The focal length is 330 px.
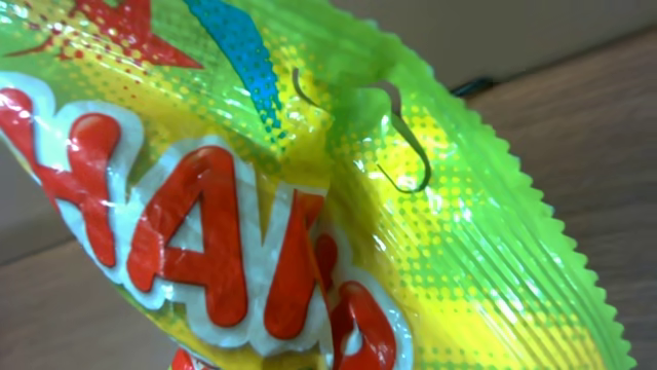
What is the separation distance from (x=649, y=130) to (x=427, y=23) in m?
0.147

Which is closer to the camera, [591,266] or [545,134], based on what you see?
[591,266]

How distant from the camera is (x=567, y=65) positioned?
0.228m

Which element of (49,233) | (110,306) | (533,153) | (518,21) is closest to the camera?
(518,21)

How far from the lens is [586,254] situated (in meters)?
0.189

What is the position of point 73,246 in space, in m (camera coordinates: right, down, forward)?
(-0.306, 0.076, 0.400)

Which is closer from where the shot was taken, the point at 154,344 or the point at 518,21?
the point at 518,21

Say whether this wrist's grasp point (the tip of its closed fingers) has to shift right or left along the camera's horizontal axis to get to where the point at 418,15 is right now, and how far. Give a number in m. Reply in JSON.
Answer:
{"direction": "right", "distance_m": 0.053}

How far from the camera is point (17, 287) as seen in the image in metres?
0.420

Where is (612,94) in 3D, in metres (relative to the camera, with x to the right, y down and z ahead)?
(0.183, -0.057, 0.211)

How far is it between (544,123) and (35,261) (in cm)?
57.5

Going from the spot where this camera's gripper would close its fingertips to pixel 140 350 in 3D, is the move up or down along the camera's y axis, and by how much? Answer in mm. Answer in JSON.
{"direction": "down", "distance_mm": 118}

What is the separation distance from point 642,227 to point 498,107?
0.109 meters

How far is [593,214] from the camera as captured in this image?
0.636 feet

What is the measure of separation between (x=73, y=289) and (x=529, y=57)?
0.494 meters

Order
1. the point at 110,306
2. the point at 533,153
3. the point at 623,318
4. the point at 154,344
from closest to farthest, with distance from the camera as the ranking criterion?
the point at 623,318, the point at 533,153, the point at 154,344, the point at 110,306

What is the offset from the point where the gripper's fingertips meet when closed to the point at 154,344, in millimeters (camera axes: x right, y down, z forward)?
(-154, 110, 203)

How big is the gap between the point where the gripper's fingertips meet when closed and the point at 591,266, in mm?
177

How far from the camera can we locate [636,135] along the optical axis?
0.198 metres

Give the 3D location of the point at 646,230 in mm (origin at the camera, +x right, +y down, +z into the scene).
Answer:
(176, 26, 182)

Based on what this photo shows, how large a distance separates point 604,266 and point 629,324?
29mm

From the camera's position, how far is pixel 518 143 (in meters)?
0.224

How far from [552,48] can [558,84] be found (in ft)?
0.080

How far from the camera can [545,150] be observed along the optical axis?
216 millimetres

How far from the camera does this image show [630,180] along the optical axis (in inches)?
7.55

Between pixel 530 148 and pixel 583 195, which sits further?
pixel 530 148

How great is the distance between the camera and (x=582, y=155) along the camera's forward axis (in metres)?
0.206
